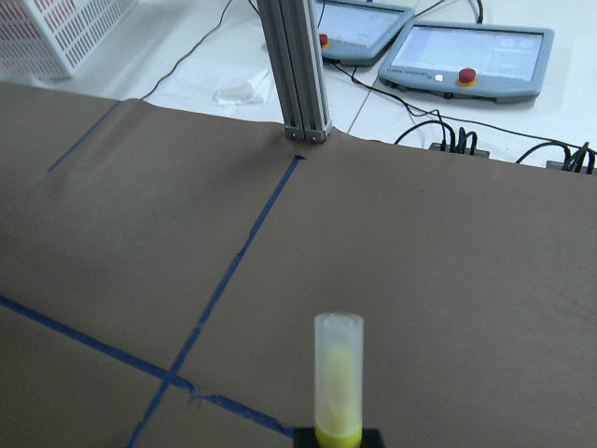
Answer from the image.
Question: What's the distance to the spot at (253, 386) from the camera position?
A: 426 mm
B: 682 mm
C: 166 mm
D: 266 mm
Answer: A

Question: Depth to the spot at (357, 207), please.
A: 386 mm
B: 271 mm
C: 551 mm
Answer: C

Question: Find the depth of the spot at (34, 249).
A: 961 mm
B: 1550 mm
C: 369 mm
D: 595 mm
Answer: D

